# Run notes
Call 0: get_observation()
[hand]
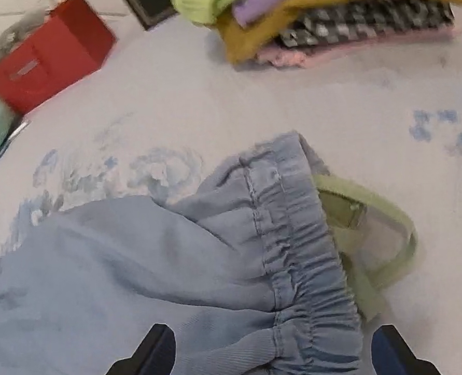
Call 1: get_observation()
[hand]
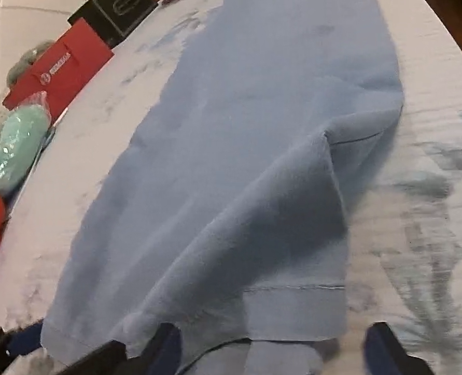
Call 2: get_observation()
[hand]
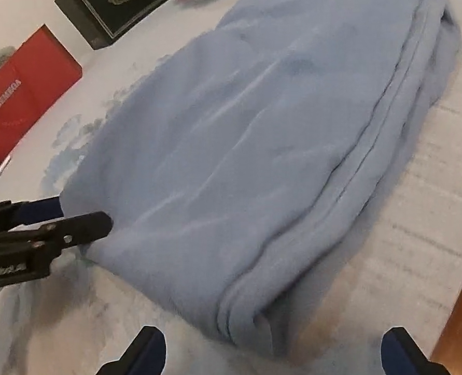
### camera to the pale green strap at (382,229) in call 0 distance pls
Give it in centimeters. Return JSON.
{"answer_cm": 20.8}

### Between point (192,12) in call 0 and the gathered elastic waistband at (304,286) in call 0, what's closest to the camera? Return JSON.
{"answer": "gathered elastic waistband at (304,286) in call 0"}

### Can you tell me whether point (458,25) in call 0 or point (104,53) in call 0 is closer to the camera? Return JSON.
{"answer": "point (458,25) in call 0"}

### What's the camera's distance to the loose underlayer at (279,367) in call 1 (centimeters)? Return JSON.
{"answer_cm": 11.5}

